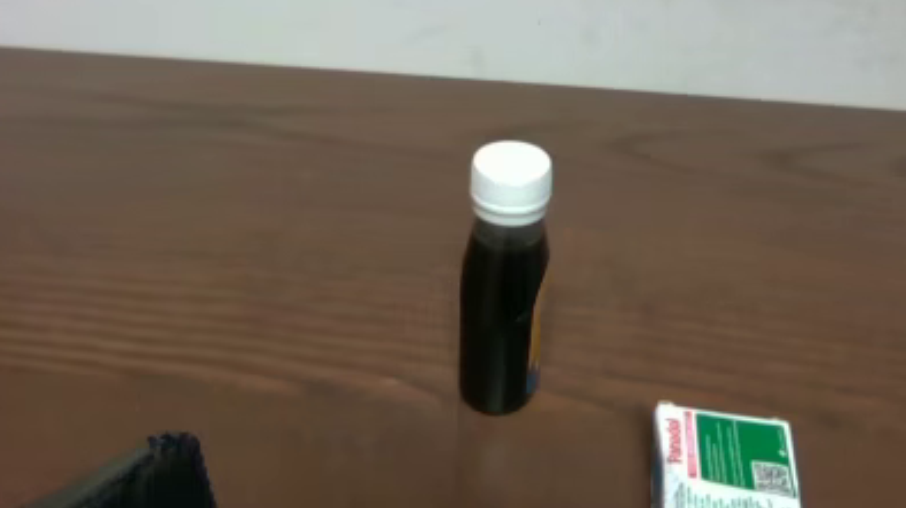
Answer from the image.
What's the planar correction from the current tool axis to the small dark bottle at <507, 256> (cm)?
1.4 to the left, 6.9 down
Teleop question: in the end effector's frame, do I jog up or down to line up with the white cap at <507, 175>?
down
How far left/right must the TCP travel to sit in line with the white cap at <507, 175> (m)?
0.014 to the left
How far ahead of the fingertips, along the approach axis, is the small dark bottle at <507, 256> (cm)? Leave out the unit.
17.2
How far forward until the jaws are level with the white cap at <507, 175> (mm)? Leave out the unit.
174
